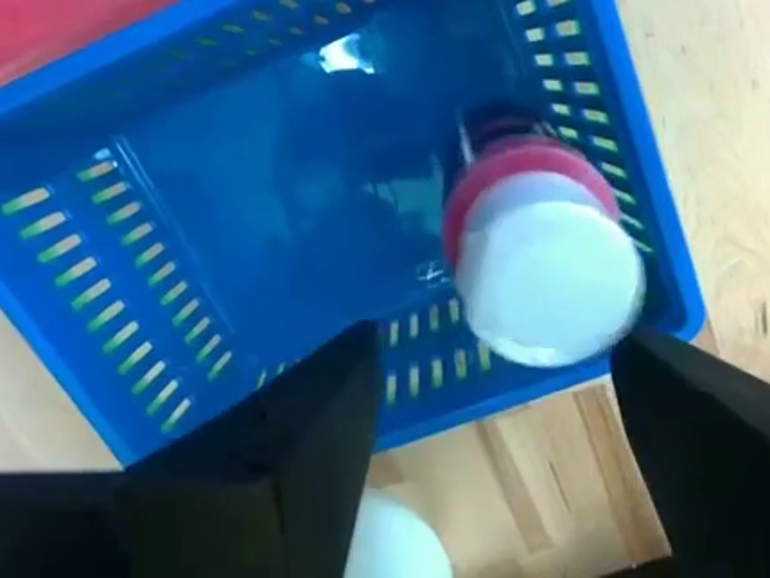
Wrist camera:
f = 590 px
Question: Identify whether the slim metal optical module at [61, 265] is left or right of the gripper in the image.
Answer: No slim metal optical module in this image

Question: What left-right shift would put the TCP in line with the blue basket at [43, 201] in centimetres? Digits only. Use signs: + is right.
Answer: -11.7

